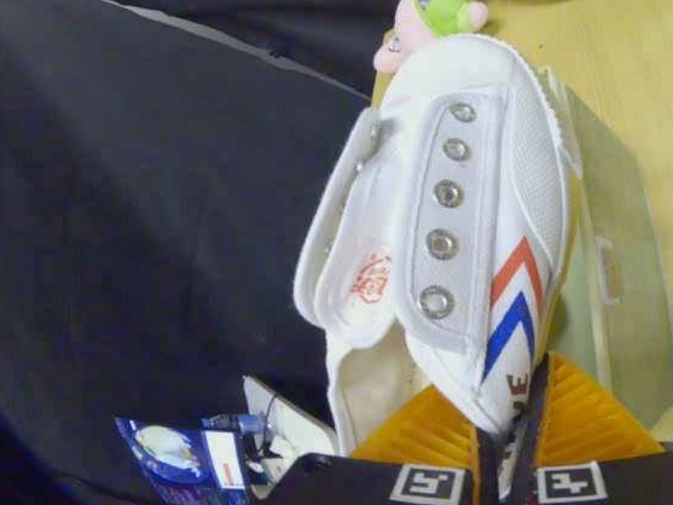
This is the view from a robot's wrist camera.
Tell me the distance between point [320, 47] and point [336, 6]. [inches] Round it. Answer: About 3 inches
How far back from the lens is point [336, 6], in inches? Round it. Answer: About 19 inches
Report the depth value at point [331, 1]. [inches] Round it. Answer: About 18 inches
